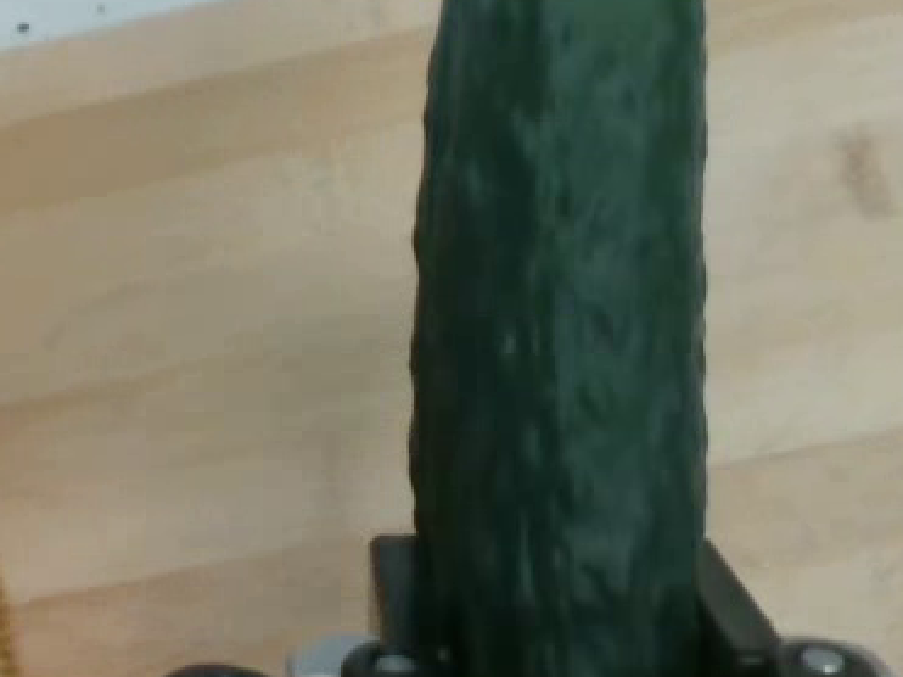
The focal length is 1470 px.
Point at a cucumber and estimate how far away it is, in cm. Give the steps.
Position in the image: (558, 427)
Opposite edges: (414, 316), (702, 316)
Apparent size = 702 - 414 = 288 px
Real size: about 3.0 cm
Distance = focal length * real size / apparent size = 1470 * 3.0 / 288 = 15.3 cm
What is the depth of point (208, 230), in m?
0.361
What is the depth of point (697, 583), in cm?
15.4
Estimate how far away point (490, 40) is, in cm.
15.5
